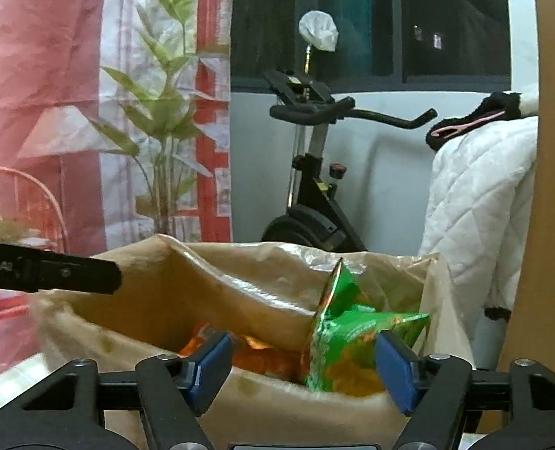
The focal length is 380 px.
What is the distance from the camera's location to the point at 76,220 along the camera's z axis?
92.8cm

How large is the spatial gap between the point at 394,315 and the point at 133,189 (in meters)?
0.896

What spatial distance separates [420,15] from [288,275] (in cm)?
141.0

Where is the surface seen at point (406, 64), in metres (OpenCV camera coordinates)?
(0.503, -0.650, 1.402)

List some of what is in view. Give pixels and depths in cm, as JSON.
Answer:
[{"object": "printed backdrop", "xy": [35, 92], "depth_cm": 78.9}]

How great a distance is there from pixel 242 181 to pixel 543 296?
4.344 feet

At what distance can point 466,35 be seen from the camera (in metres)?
1.168

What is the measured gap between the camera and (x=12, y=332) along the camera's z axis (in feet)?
2.752

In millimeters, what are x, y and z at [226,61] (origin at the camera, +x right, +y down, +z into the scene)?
(-158, -493, 1092)

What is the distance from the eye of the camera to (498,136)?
63.1 cm

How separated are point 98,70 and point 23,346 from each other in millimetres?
761

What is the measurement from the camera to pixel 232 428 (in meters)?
0.177

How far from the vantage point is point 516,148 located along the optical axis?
584 millimetres

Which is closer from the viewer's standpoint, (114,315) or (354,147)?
(114,315)

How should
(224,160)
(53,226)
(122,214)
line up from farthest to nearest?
(224,160) → (122,214) → (53,226)

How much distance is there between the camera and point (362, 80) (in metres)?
1.566

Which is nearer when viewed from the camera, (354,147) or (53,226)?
(53,226)

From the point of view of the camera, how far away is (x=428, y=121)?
1144 mm
